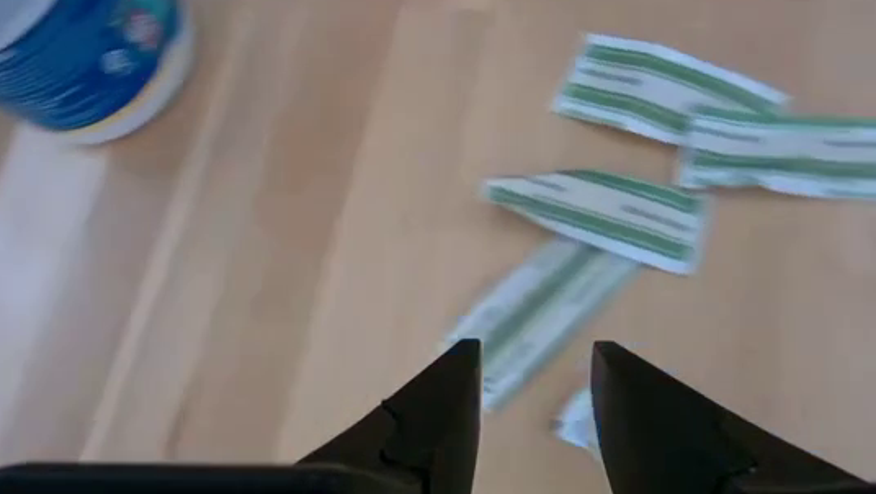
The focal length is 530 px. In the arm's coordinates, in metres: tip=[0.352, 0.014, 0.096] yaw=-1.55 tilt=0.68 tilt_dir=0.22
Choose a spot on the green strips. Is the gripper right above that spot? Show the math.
Green strips: pixel (602, 213)
Going straight down, the gripper lands at: (544, 402)
Gap right in the picture ≈ 0.027 m
Gap up in the picture ≈ 0.073 m
Picture right, in the arm's axes = (cos(yaw), sin(yaw)) = (cos(-1.55), sin(-1.55)) = (0.021, -1.000)
Picture up, in the arm's axes = (-sin(yaw), cos(yaw)) = (1.000, 0.021)
Move = gap right · picture right + gap up · picture up = 0.027 · (0.021, -1.000) + 0.073 · (1.000, 0.021) = (0.074, -0.025) m
New position = tip + move = (0.352, 0.014) + (0.074, -0.025) = (0.426, -0.011) m
Length of the move = √(0.074² + (-0.025)²) = 0.078 m
Lined up (within 0.02 m)? 0.078 ≥ 0.02, so no
